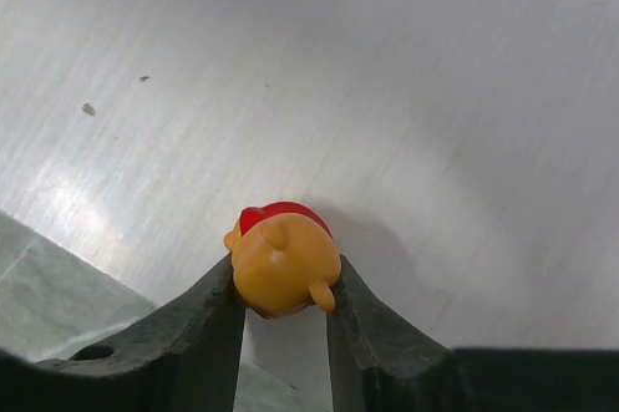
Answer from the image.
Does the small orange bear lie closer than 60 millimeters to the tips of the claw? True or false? true
